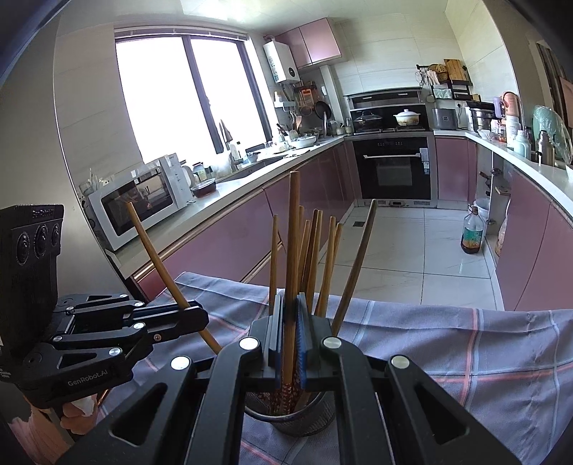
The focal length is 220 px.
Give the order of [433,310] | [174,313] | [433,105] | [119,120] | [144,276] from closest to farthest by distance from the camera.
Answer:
[174,313]
[433,310]
[144,276]
[119,120]
[433,105]

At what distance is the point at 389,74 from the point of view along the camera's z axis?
1676 millimetres

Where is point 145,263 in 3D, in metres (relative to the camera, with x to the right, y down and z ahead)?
(-0.451, 0.049, 0.591)

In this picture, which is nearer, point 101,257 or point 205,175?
point 101,257

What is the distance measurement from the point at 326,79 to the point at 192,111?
1667 millimetres

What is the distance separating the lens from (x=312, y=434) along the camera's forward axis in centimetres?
17.3

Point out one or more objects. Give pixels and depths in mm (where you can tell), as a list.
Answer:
- microwave [143, 204]: 718 mm
- oil bottle [473, 233]: 1127 mm
- holder [308, 422]: 158 mm
- slanted chopstick [158, 261]

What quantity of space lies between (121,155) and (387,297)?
173.4 cm

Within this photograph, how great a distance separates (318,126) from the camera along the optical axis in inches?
90.09

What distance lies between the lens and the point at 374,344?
24.9cm

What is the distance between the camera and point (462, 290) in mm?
1006

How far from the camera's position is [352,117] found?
2.101 meters

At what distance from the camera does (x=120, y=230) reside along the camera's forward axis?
2.178 feet

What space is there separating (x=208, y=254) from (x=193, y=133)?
1.136m

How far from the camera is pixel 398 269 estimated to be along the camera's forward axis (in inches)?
53.20

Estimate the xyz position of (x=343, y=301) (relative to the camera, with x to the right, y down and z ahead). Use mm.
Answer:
(40, 38, 150)

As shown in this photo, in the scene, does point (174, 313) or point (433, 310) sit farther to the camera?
point (433, 310)

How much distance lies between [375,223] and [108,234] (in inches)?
78.35
